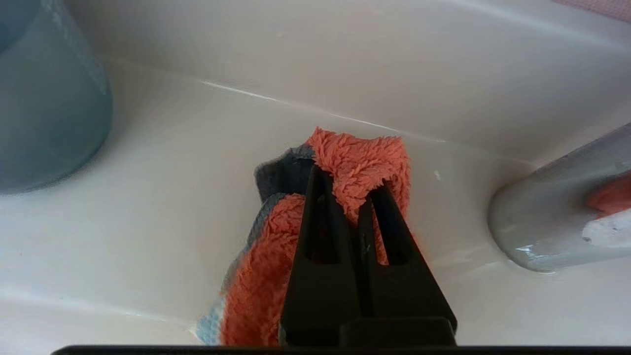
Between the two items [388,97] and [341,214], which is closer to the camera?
[341,214]

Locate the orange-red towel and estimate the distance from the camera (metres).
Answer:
(362, 158), 0.121 metres

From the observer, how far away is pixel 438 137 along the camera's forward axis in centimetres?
19.5

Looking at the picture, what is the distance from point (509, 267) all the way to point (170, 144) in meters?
0.200

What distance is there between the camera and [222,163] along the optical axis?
0.172m

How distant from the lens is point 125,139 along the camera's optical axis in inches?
6.63

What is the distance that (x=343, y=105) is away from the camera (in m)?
0.183

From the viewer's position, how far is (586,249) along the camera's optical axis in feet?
0.462

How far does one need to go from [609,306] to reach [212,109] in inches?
9.86

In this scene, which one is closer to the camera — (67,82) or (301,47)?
(67,82)

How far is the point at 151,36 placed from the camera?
164 millimetres

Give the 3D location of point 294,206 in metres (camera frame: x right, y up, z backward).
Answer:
(-0.008, -0.010, -0.124)

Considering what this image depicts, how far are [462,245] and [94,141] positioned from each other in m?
0.191

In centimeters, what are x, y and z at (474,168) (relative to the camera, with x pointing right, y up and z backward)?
(9.9, 0.8, -19.9)

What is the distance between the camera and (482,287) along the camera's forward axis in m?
0.169

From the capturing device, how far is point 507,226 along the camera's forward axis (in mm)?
169

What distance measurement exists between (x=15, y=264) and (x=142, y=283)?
0.053m

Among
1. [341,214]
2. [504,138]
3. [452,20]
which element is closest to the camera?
[341,214]
